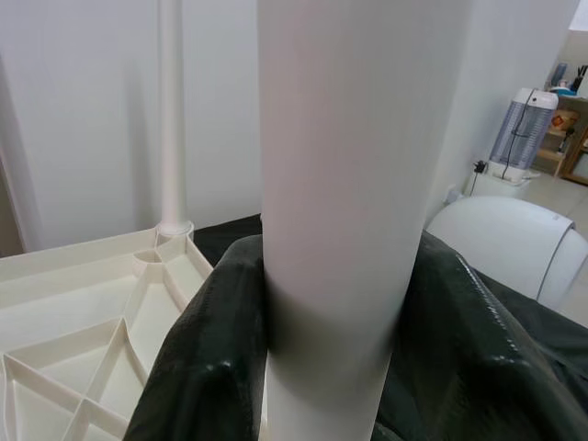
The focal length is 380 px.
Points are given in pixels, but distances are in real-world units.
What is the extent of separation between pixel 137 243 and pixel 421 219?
1.591 feet

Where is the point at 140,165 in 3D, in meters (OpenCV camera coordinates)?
(-0.231, -0.078, 0.535)

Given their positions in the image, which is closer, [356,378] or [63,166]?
[356,378]

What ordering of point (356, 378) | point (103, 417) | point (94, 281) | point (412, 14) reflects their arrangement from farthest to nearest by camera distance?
1. point (94, 281)
2. point (103, 417)
3. point (356, 378)
4. point (412, 14)

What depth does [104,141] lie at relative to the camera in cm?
48.9

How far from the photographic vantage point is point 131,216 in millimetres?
573

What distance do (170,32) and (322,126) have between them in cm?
42.6

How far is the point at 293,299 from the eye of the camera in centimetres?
6.9

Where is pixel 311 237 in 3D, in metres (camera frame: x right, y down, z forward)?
(0.002, 0.003, 0.063)

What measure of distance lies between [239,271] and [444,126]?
0.149 feet

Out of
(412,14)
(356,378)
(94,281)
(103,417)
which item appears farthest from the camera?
(94,281)

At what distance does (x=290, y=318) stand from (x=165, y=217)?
0.477 meters

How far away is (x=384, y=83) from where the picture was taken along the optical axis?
0.054 metres

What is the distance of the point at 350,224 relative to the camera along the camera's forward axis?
60 millimetres

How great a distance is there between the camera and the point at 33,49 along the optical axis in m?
0.414

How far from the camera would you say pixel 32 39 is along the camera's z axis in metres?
0.409

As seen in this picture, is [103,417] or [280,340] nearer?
[280,340]

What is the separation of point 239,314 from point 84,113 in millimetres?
505

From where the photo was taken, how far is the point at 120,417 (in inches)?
12.36

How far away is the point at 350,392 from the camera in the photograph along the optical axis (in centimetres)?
7.8

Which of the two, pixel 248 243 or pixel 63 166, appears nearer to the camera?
pixel 248 243

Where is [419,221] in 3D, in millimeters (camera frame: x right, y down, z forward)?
(22, 1, 65)

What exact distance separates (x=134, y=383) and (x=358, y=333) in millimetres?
341
